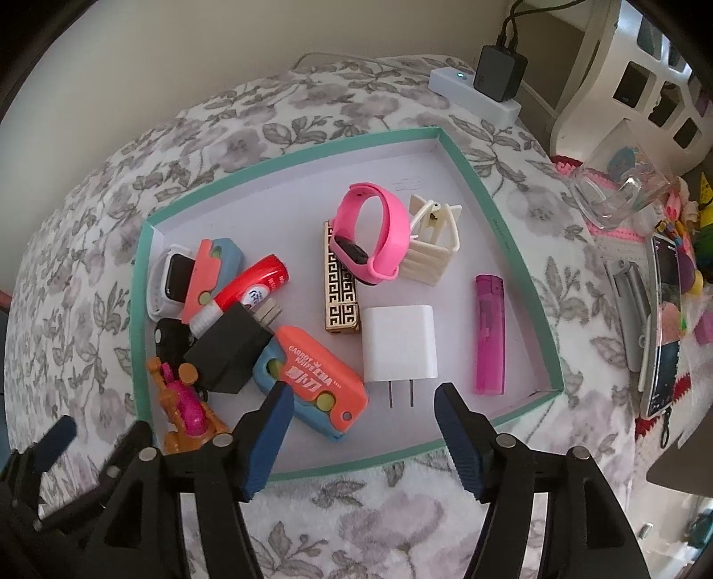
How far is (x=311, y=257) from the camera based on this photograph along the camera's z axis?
0.657ft

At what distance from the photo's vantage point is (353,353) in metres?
0.179

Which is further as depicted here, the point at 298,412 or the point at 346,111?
the point at 346,111

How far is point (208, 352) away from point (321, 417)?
77mm

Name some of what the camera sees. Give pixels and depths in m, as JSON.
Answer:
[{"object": "power strip", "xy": [472, 93], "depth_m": 0.224}, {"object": "teal-rimmed tray", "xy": [503, 232], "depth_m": 0.170}, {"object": "white charger", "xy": [398, 343], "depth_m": 0.151}]

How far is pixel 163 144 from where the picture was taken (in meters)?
0.281

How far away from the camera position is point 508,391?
164 millimetres

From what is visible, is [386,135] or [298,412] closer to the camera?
[298,412]

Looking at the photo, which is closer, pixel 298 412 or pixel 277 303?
pixel 298 412

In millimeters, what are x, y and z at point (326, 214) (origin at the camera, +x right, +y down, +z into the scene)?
(-28, -80, 210)

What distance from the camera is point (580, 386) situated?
0.160m

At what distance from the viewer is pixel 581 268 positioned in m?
0.186

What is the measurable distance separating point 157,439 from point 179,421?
2.89 inches

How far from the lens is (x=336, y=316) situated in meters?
0.170

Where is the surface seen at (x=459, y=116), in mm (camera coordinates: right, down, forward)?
(114, -230, 244)

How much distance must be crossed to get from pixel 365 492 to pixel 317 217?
0.683 feet

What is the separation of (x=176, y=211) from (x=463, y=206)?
262mm

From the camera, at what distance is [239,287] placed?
16.4cm
